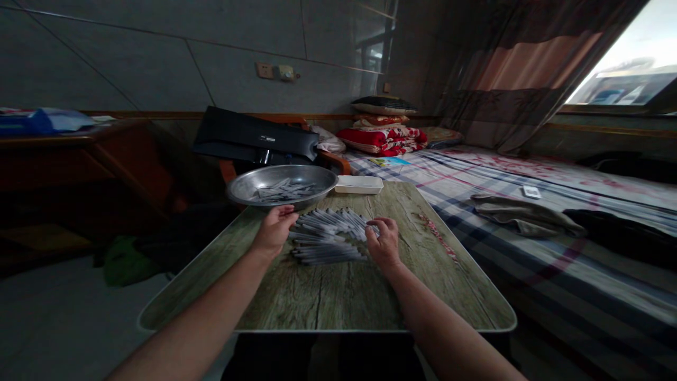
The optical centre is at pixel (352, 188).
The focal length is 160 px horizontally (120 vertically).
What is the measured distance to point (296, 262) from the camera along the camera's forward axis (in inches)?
14.92

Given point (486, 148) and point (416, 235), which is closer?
point (416, 235)

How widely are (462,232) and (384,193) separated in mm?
345

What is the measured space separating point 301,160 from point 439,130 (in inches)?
62.70

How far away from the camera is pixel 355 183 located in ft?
2.518

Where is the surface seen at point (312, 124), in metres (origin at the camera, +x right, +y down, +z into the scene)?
(-0.322, -0.685, 1.328)

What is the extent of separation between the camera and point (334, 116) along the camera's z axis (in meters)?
1.419

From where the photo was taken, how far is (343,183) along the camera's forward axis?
0.773 meters

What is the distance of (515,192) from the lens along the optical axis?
2.709 ft

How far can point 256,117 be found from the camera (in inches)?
45.11

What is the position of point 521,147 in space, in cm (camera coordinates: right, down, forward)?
(165.3, -52.6, 160.2)

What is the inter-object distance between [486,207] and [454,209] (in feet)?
0.406

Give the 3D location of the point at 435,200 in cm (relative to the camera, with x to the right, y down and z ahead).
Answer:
(36.7, 7.7, 72.9)

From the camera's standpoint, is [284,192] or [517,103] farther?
[517,103]

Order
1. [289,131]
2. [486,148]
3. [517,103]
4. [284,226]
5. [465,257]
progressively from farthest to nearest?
[486,148] > [517,103] > [289,131] > [465,257] > [284,226]

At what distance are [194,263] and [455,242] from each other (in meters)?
0.655

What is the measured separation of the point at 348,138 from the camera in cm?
133.2

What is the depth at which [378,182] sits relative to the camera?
2.495ft

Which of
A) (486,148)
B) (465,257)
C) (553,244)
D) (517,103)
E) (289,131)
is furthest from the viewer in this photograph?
(486,148)

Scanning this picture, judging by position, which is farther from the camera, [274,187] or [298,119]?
[298,119]

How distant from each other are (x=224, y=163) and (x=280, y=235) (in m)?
0.877

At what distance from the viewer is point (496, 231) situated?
564 millimetres

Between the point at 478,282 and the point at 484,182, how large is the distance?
0.792 meters
